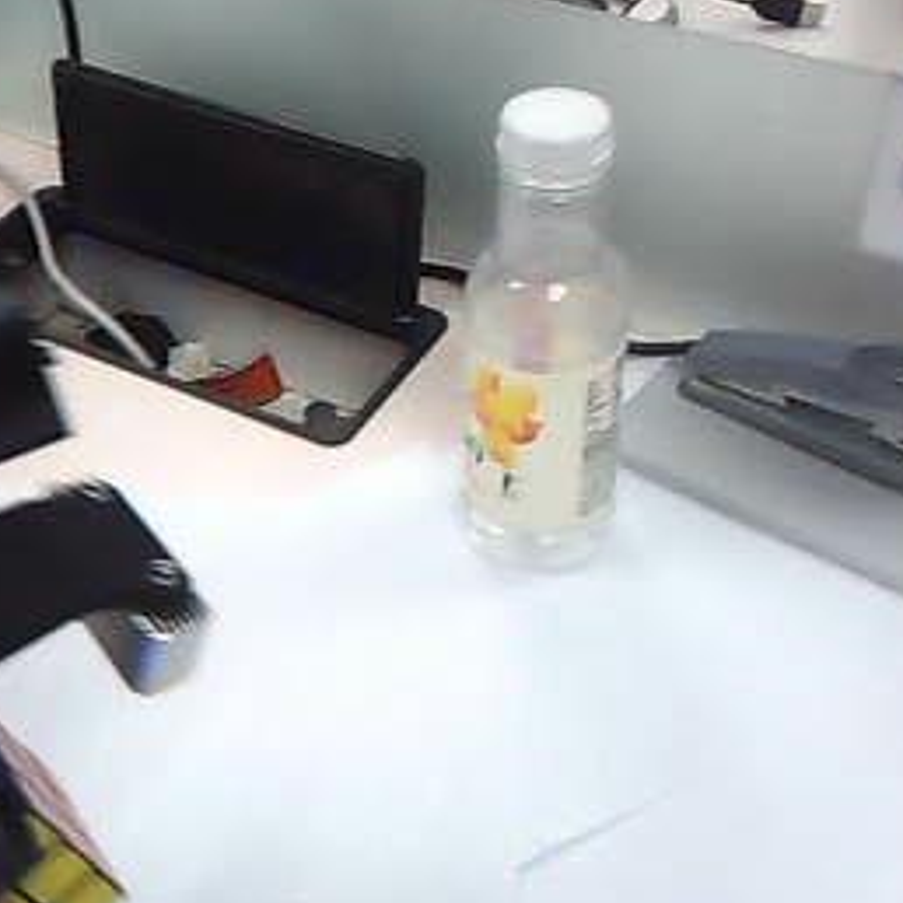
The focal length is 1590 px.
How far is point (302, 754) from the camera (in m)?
0.623
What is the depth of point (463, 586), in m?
0.685
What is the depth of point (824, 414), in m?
0.731
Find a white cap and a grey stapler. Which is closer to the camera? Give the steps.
White cap: pixel (554, 138), depth ≈ 57.1 cm
Grey stapler: pixel (838, 393), depth ≈ 71.3 cm
Comparison: 57.1 < 71.3
Answer: white cap
